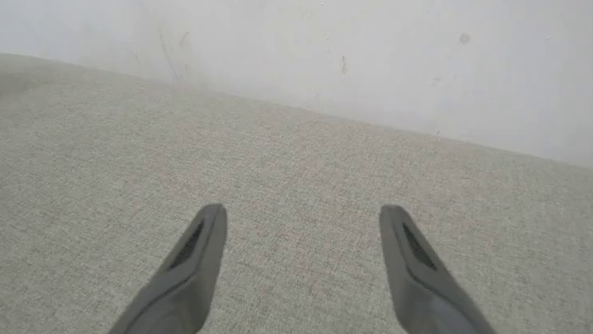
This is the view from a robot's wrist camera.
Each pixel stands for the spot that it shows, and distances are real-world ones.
The Euclidean distance from the spot at pixel (282, 151) to the spot at pixel (546, 29) measures 28.7cm.
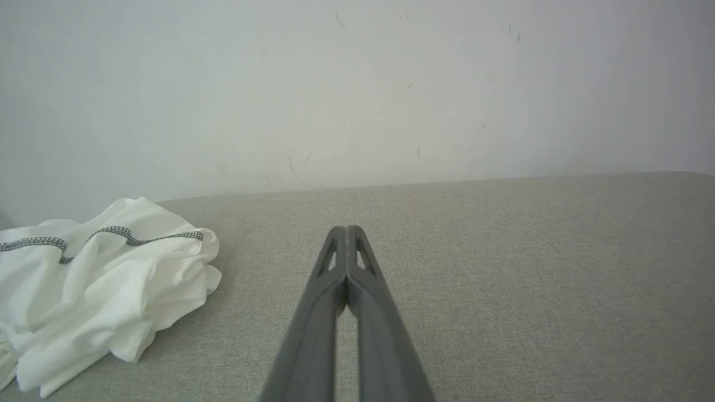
The Euclidean distance from the spot at pixel (550, 357) to the spot at pixel (256, 207) measures 37.8cm.
